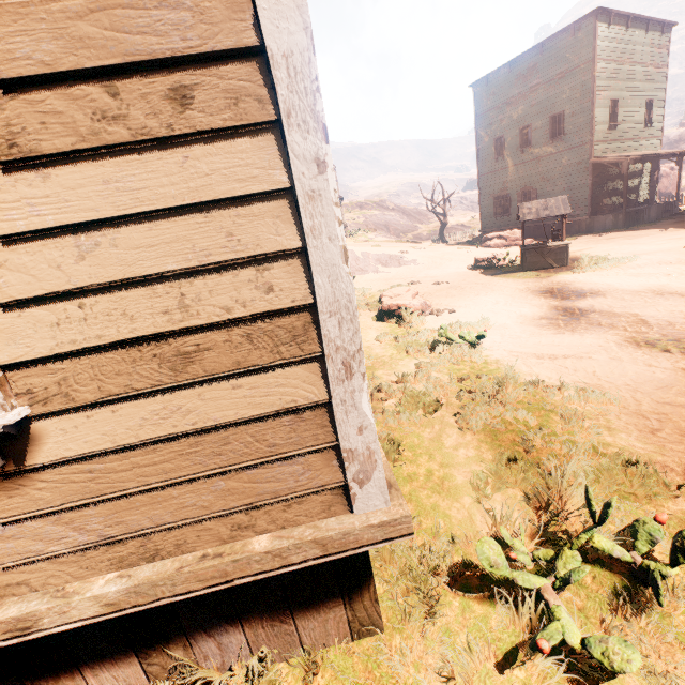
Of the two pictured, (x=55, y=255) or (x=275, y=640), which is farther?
(x=275, y=640)

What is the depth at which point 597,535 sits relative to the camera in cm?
222

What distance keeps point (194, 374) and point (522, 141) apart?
28.4 m

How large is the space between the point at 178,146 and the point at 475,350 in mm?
5666

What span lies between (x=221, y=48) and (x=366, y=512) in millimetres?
1900

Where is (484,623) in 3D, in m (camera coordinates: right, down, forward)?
(0.83, 1.65, 2.01)

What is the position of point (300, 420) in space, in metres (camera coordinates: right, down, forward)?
(-0.18, 0.34, 1.50)

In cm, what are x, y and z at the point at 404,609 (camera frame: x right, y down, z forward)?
(37, 161, 207)

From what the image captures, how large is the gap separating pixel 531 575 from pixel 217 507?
1.85 metres

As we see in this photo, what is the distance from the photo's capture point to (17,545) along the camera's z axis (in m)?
1.46

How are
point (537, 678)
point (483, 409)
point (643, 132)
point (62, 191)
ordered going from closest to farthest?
point (62, 191), point (537, 678), point (483, 409), point (643, 132)

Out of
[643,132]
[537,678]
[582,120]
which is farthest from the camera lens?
[643,132]

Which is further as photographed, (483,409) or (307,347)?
(483,409)

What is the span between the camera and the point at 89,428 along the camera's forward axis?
1.37 meters

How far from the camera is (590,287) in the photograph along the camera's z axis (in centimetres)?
886

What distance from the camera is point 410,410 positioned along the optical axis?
428cm

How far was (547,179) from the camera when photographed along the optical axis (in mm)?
22047

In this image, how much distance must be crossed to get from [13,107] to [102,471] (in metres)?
1.32

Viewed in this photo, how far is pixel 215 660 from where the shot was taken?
1.93m

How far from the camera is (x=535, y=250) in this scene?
1222 cm

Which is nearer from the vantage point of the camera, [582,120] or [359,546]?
[359,546]

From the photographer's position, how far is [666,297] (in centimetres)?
707

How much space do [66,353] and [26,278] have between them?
0.29 meters
